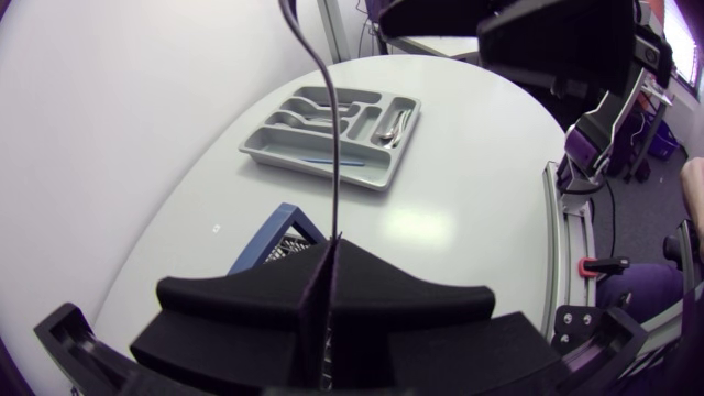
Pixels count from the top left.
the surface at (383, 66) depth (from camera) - 80.1 cm
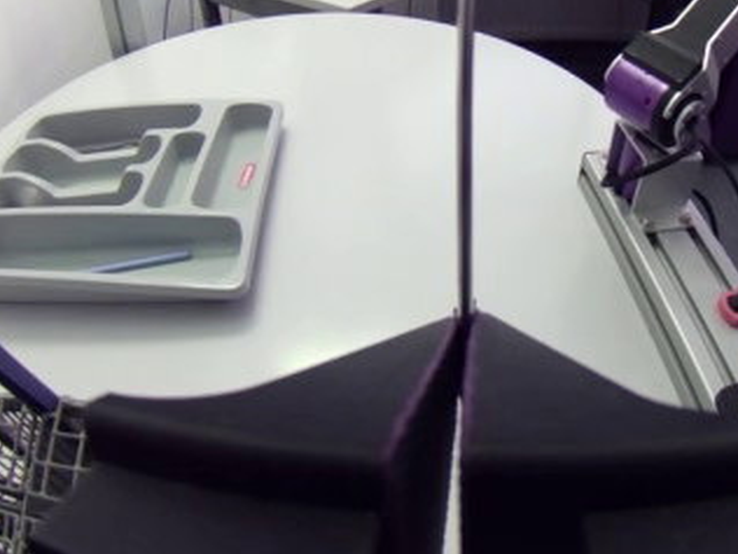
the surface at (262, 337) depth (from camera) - 41.4 cm
